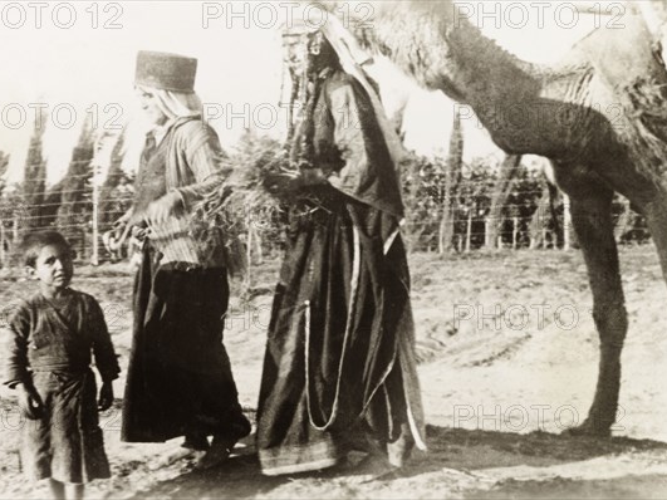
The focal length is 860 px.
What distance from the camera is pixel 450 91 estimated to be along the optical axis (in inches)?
157

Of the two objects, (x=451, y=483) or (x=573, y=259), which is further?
(x=573, y=259)

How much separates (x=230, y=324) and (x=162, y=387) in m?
1.57

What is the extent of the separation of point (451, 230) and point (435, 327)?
766 millimetres

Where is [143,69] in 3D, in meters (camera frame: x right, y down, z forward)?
(-0.86, -0.82, 3.90)

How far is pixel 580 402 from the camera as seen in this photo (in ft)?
13.9

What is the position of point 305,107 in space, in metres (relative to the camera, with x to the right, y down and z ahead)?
(-0.12, -0.63, 3.78)

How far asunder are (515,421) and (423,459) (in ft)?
2.17

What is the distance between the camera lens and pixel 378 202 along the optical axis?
3.63m

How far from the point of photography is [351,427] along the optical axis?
3722 millimetres

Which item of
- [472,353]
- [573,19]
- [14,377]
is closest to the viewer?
[14,377]

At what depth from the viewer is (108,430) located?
4.26m

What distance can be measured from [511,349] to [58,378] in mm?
2701

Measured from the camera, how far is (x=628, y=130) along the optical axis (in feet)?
12.9

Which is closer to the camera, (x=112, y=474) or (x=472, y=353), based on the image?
(x=112, y=474)

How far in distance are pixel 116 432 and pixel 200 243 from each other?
1116 mm

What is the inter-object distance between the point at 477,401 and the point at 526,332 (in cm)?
74

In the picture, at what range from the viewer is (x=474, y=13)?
414 centimetres

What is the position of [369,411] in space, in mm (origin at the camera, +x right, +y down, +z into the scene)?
(156, 693, 3705)

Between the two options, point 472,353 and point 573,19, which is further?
point 472,353

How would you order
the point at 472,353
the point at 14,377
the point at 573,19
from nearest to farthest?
1. the point at 14,377
2. the point at 573,19
3. the point at 472,353

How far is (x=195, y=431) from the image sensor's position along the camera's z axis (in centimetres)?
382

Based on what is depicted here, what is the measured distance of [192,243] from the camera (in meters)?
3.84
